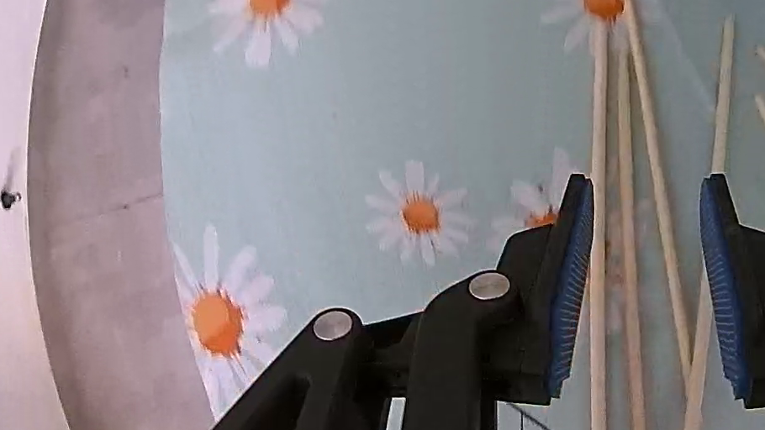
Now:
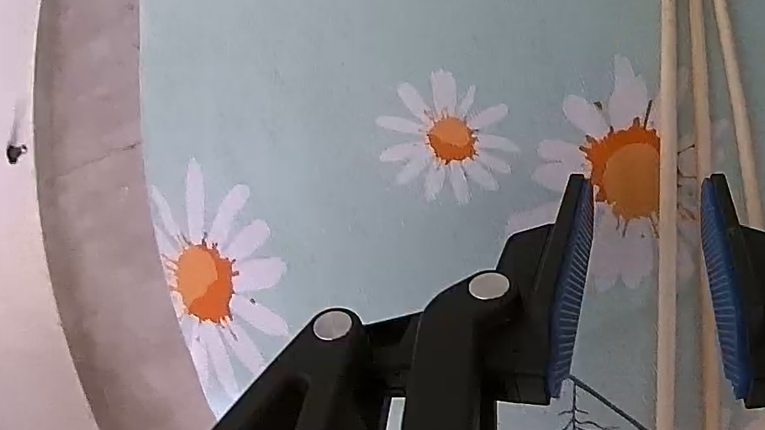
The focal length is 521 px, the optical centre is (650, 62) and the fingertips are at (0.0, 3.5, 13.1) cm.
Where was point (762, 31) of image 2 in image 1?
[683, 122]
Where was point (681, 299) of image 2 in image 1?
[610, 348]
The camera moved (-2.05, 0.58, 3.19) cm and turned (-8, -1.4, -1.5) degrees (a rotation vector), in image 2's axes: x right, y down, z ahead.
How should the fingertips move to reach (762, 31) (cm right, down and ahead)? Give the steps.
Match in image 1: (683, 122)
Lens distortion: small
Corrected for the turn = (683, 122) rotated by (8, 1.4, 1.5) degrees = (695, 50)
Parallax in x = 695 - 762 = -67 px
Pixels from centre = 695 - 650 = 45 px
Depth = (focal length × move right - pixels from centre × move ahead) / parallax = (521 × (-2.05) - 45 × 3.19) / (-67) = (-1068.05 - 143.55) / (-67) = -1211.6 / (-67) = 18.1 cm
Right of the camera = (x - centre x) × depth / focal length = (762 - 650) × 18.1 / 521 = 3.9 cm
Down from the camera = (y - centre y) × depth / focal length = (31 - 62) × 18.1 / 521 = -1.1 cm
From the fingertips = (right, down, depth) - fingertips = (3.9, -1.1, 18.1) - (0.0, 3.5, 13.1) = (3.9, -4.6, 5.0) cm
Between the fingers? no
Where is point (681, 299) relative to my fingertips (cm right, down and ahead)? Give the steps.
Match in image 1: (610, 348)
Lens distortion: too large to triangulate
Depth by eye ≈ 13.7 cm
Right of the camera ≈ 0.9 cm
Down from the camera ≈ 6.7 cm
From the fingertips = (right, down, depth) - fingertips = (0.9, 6.7, 13.7) - (0.0, 3.5, 13.1) = (0.9, 3.2, 0.6) cm
Between the fingers? no
